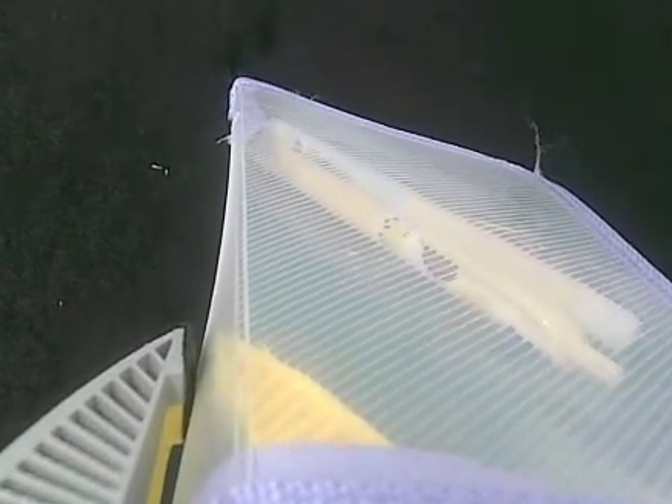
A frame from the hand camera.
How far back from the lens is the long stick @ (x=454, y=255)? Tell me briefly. Estimated at 240 millimetres.
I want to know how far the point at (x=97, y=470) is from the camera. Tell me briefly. Roughly 95 millimetres from the viewpoint.
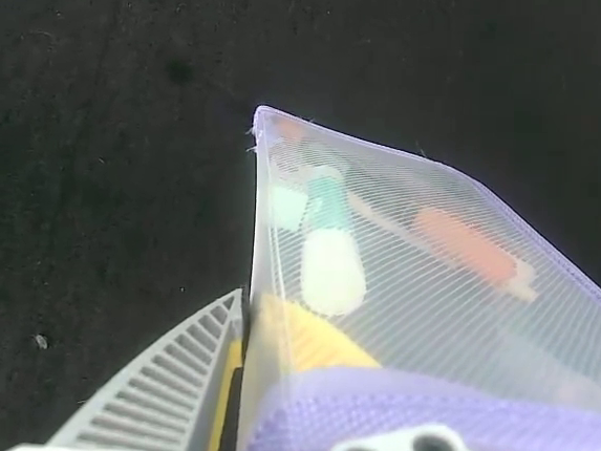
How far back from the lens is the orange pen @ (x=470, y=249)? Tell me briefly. Estimated at 246 millimetres.
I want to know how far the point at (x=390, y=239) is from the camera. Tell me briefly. Roughly 232 millimetres from the viewpoint.
